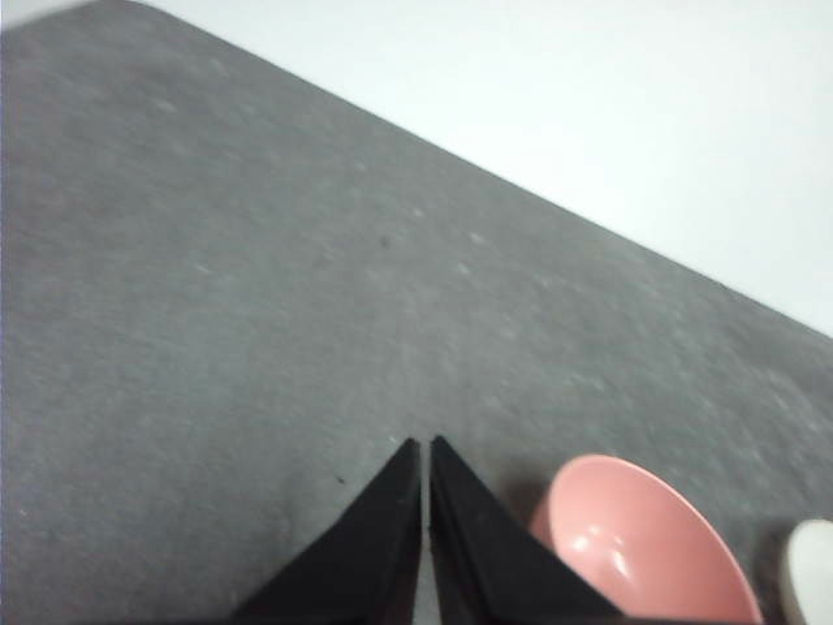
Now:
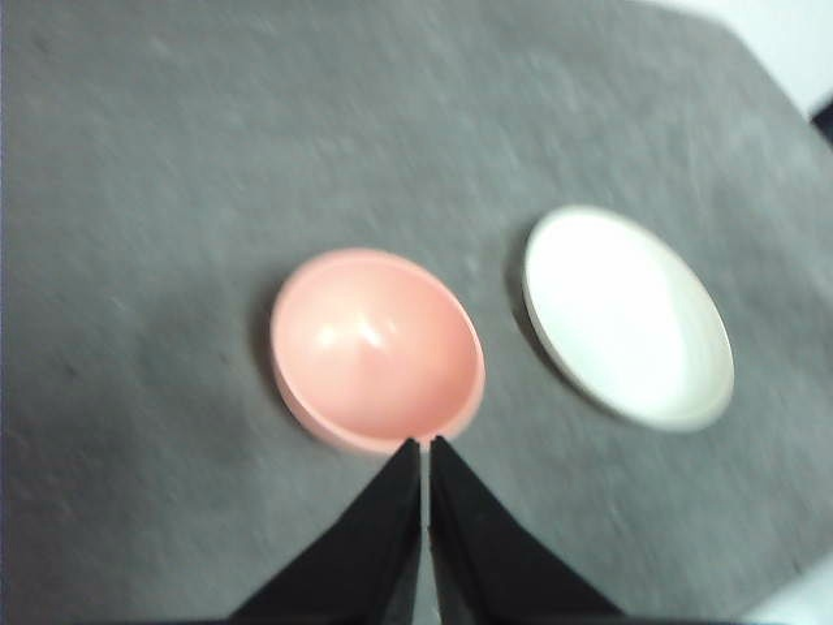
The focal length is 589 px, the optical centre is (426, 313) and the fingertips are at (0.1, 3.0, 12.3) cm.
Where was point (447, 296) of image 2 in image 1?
[710, 531]
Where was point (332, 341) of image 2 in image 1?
[578, 547]
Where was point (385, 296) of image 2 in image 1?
[645, 517]
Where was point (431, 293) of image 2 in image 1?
[693, 523]
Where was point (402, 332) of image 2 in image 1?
[655, 563]
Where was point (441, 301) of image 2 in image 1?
[704, 534]
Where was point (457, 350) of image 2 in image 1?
[720, 594]
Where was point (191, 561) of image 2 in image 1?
out of view
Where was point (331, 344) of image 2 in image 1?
[580, 550]
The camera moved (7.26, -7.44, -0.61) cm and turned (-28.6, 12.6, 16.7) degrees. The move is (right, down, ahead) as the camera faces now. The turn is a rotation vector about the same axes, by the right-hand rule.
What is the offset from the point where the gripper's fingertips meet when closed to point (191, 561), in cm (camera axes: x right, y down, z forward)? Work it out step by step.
In image 1: out of view, so can't triangulate
Depth ≈ 27.6 cm
Right of the camera ≈ -10.9 cm
Down from the camera ≈ 11.5 cm
Offset = (right, down, depth) - fingertips = (-10.9, 11.5, 27.6) - (0.1, 3.0, 12.3) = (-11.0, 8.5, 15.3) cm
Between the fingers? no
